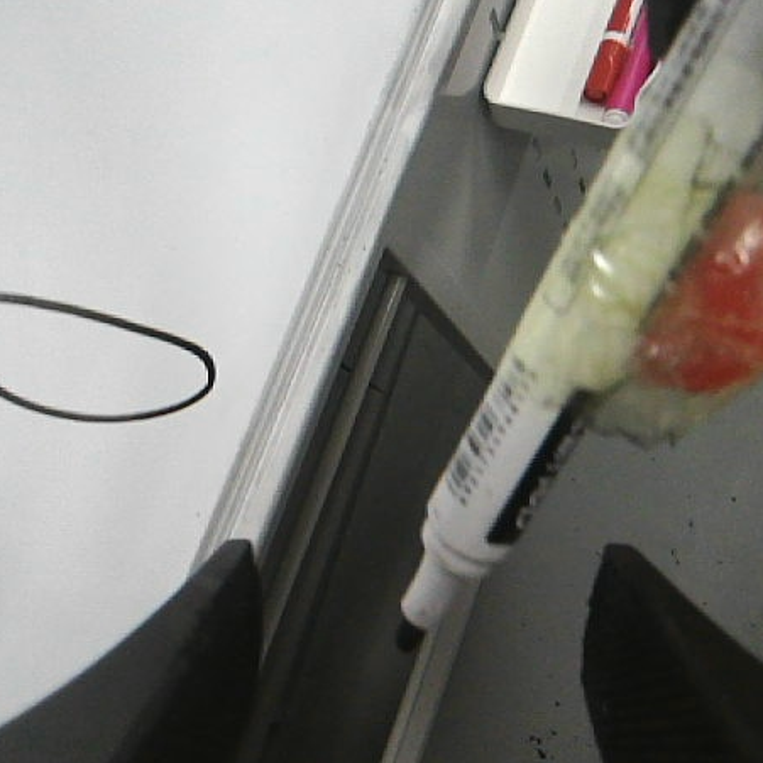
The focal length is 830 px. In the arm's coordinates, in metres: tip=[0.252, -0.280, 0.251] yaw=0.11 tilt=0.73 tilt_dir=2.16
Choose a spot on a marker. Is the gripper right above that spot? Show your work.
Marker: pixel (611, 56)
Going straight down, the gripper lands at: (448, 603)
Offset right in the image ≈ -0.007 m (measured parallel to the ground, though from here the point appears right of the landing spot)
Offset up in the image ≈ 0.285 m
Image right, in the arm's axes = (cos(yaw), sin(yaw)) = (cos(0.11), sin(0.11)) = (0.994, 0.110)
Image up, in the arm's axes = (-sin(yaw), cos(yaw)) = (-0.110, 0.994)
Move = offset right · image right + offset up · image up = -0.007 · (0.994, 0.110) + 0.285 · (-0.110, 0.994) = (-0.038, 0.283) m
New position = tip + move = (0.252, -0.280) + (-0.038, 0.283) = (0.214, 0.003) m
Length of the move = √((-0.038)² + 0.283²) = 0.286 m
Lined up (within 0.02 m)? 0.286 ≥ 0.02, so no
